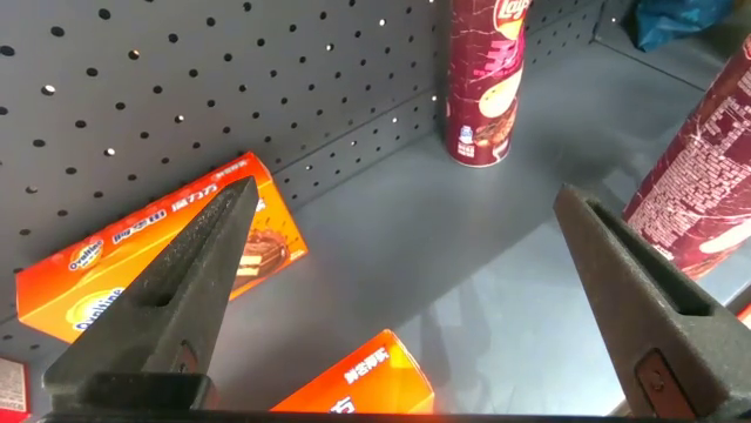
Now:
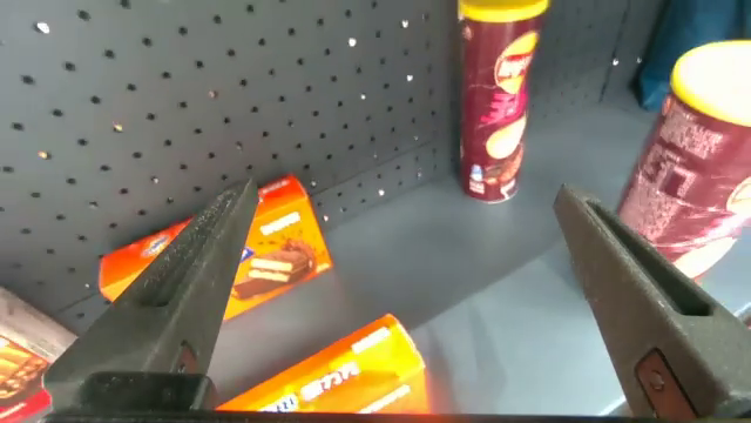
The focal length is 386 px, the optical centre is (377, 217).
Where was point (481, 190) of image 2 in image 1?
[471, 154]
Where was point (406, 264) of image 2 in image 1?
[392, 245]
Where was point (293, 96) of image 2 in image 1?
[244, 54]
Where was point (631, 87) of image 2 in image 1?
[624, 24]
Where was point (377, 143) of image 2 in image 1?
[349, 105]
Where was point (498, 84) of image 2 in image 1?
[497, 28]
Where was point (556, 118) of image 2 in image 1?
[546, 63]
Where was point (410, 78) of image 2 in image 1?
[382, 22]
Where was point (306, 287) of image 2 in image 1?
[279, 278]
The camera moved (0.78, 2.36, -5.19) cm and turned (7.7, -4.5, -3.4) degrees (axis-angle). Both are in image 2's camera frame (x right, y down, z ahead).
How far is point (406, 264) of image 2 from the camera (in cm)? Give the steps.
Match in image 1: (392, 245)
Lens distortion: small
Corrected for the turn = (392, 245) rotated by (-7.7, 4.5, 3.4) degrees = (420, 300)
Disparity in y = 300 − 264 = 36 px
Pixels from centre = 300 − 217 = 83 px
Depth = (focal length × move down − pixels from centre × move ahead) ÷ disparity = (386 × 2.36 − 83 × (-5.19)) ÷ 36 = (910.96 − (-430.77)) ÷ 36 = 1341.73 ÷ 36 = 37.3 cm
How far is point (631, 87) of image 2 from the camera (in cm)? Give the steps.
Match in image 1: (624, 24)
Lens distortion: small
Corrected for the turn = (624, 24) rotated by (-7.7, 4.5, 3.4) degrees = (664, 92)
Disparity in x = 664 − 631 = 33 px
Pixels from centre = 664 − 377 = 287 px
Depth = (focal length × move right − pixels from centre × move ahead) ÷ disparity = (386 × 0.78 − 287 × (-5.19)) ÷ 33 = (301.08 − (-1489.53)) ÷ 33 = 1790.61 ÷ 33 = 54.3 cm
